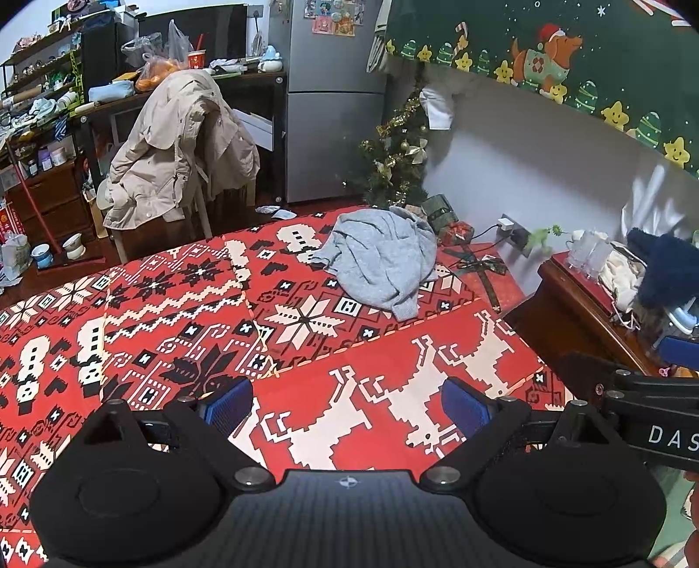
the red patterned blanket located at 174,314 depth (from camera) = 41.4cm
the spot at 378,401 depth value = 34.5cm
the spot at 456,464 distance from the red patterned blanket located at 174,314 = 44.2cm
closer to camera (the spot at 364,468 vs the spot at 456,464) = The spot at 456,464
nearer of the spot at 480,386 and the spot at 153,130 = The spot at 480,386
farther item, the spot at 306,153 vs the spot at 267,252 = The spot at 306,153
